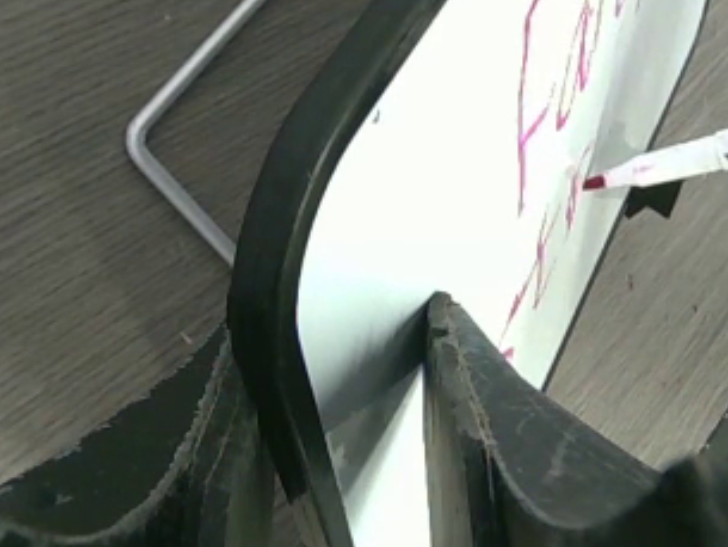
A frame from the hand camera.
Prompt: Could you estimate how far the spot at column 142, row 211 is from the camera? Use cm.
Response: 24 cm

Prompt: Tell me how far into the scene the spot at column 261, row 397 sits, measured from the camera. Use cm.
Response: 11 cm

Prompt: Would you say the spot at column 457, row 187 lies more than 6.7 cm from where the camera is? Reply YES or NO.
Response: YES

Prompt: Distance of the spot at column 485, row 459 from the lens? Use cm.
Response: 9 cm

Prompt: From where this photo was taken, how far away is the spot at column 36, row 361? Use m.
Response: 0.22 m

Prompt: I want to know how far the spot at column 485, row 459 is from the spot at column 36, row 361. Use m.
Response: 0.16 m

